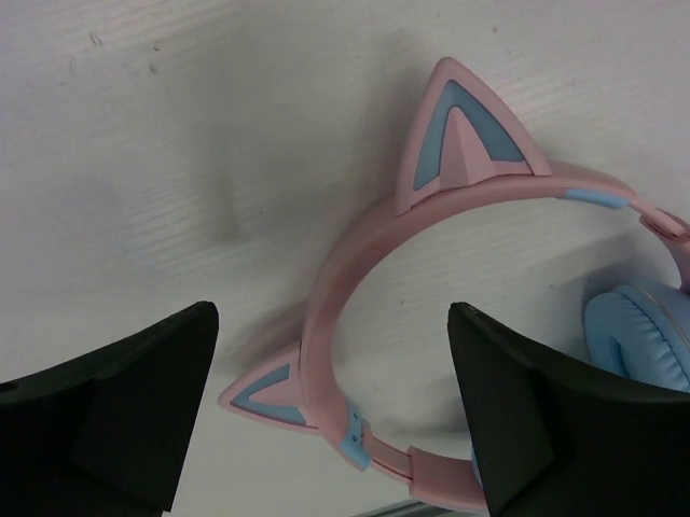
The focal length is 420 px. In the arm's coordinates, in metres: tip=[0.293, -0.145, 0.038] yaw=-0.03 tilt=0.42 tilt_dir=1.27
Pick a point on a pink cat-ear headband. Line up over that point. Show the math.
Pink cat-ear headband: pixel (470, 156)
Where the gripper would land: (328, 289)
Gap right in the picture ≈ 0.048 m
Gap up in the picture ≈ 0.050 m
Picture right, in the arm's axes = (cos(yaw), sin(yaw)) = (cos(-0.03), sin(-0.03)) = (1.000, -0.030)
Picture up, in the arm's axes = (-sin(yaw), cos(yaw)) = (0.030, 1.000)
Move = gap right * picture right + gap up * picture up = 0.048 * (1.000, -0.030) + 0.050 * (0.030, 1.000) = (0.050, 0.049) m
New position = tip + move = (0.293, -0.145) + (0.050, 0.049) = (0.343, -0.096) m
Length of the move = sqrt(0.050^2 + 0.049^2) = 0.070 m
Lined up already (within 0.02 m)? 0.070 >= 0.02, so no
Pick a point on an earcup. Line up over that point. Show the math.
Earcup: pixel (636, 325)
Where the gripper would land: (328, 289)
Gap right in the picture ≈ 0.128 m
Gap up in the picture ≈ -0.021 m
Picture right, in the arm's axes = (cos(yaw), sin(yaw)) = (cos(-0.03), sin(-0.03)) = (1.000, -0.030)
Picture up, in the arm's axes = (-sin(yaw), cos(yaw)) = (0.030, 1.000)
Move = gap right * picture right + gap up * picture up = 0.128 * (1.000, -0.030) + (-0.021) * (0.030, 1.000) = (0.127, -0.025) m
New position = tip + move = (0.293, -0.145) + (0.127, -0.025) = (0.420, -0.170) m
Length of the move = sqrt(0.127^2 + (-0.025)^2) = 0.129 m
Lined up already (within 0.02 m)? 0.129 >= 0.02, so no
